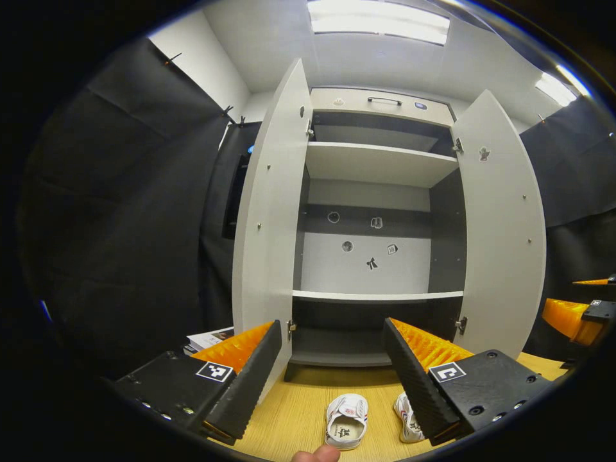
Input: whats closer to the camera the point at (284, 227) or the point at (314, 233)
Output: point at (284, 227)
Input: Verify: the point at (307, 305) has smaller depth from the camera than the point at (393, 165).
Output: Nope.
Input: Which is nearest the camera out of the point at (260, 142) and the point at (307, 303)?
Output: point at (260, 142)
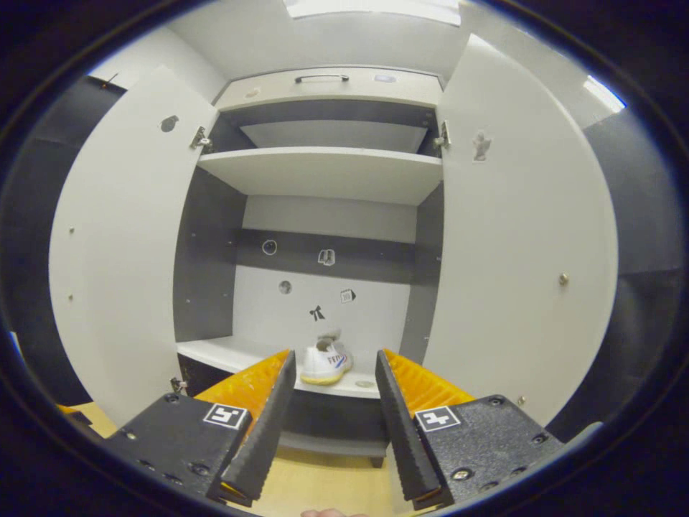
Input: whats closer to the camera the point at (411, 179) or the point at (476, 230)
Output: point at (476, 230)
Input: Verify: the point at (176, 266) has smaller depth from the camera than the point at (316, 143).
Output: Yep.
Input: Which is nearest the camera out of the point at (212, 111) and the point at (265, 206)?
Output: point at (212, 111)
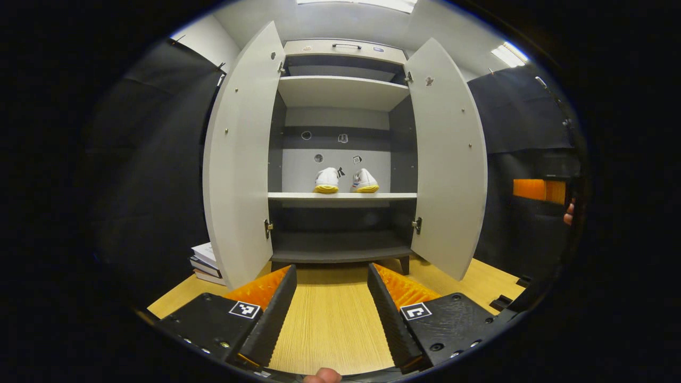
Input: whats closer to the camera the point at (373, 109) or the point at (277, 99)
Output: point at (277, 99)
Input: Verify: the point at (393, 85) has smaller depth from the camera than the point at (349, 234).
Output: Yep.
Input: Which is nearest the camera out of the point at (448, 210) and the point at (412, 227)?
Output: point at (448, 210)
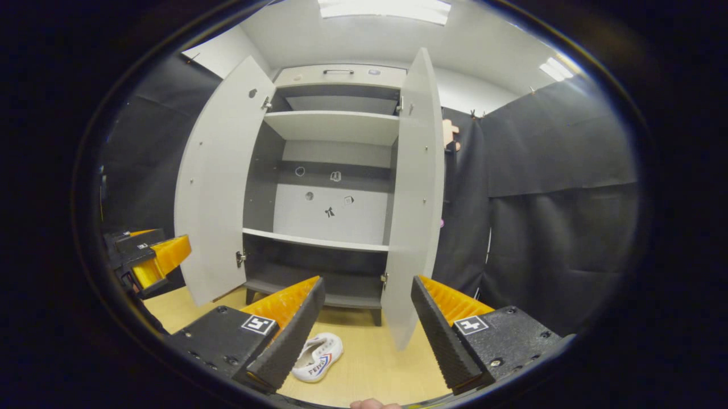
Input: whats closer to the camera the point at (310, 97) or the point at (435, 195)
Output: point at (435, 195)
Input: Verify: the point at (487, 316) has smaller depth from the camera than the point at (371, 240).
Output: Yep.
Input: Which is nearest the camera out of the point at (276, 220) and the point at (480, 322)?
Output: point at (480, 322)
